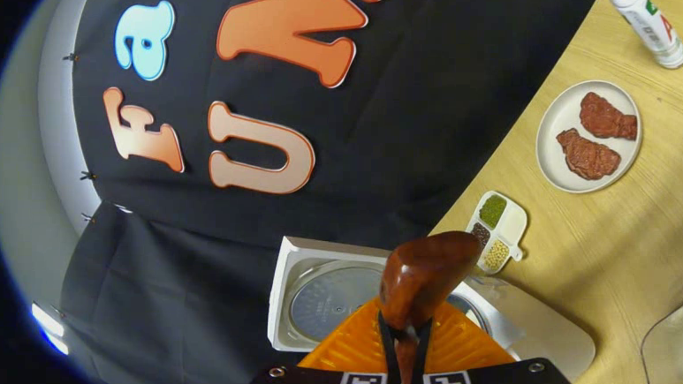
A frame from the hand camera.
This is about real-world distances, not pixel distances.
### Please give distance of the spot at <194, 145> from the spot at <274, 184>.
about 26.9 cm

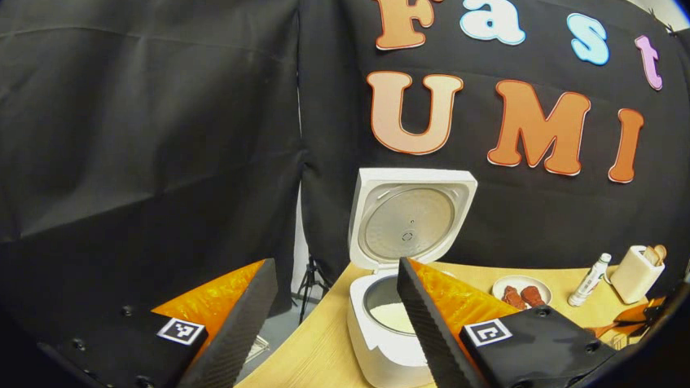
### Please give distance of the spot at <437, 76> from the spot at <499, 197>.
about 49.8 cm

